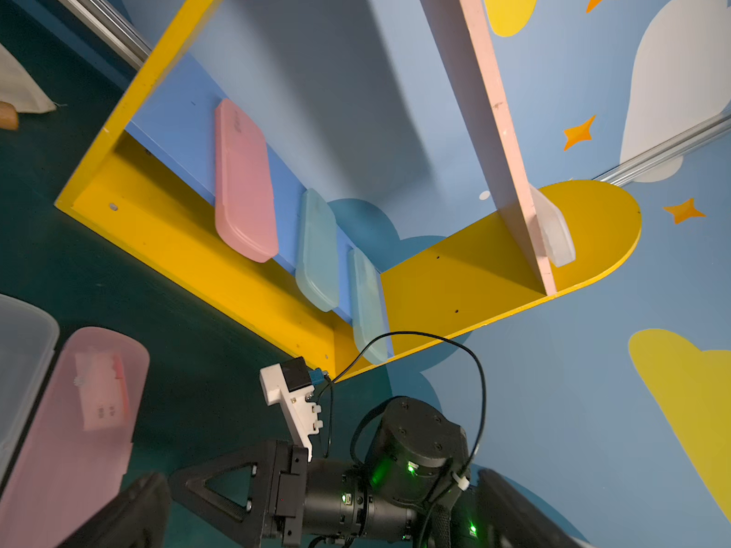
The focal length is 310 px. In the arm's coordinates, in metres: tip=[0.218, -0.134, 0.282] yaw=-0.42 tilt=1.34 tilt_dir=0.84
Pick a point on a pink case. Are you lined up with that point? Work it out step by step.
Pink case: at (246, 208)
Spot straight below the gripper: (28, 540)
Offset right in the image ≈ 0.016 m
Offset up in the image ≈ 0.258 m
Image right, in the arm's axes = (cos(yaw), sin(yaw)) = (cos(-0.42), sin(-0.42)) = (0.913, -0.408)
Image up, in the arm's axes = (-sin(yaw), cos(yaw)) = (0.408, 0.913)
Move = offset right * image right + offset up * image up = 0.016 * (0.913, -0.408) + 0.258 * (0.408, 0.913) = (0.120, 0.229) m
Target = tip + move = (0.218, -0.134) + (0.120, 0.229) = (0.338, 0.095) m
Length of the move = sqrt(0.120^2 + 0.229^2) = 0.259 m
Lined up (within 0.02 m)? 0.259 >= 0.02, so no
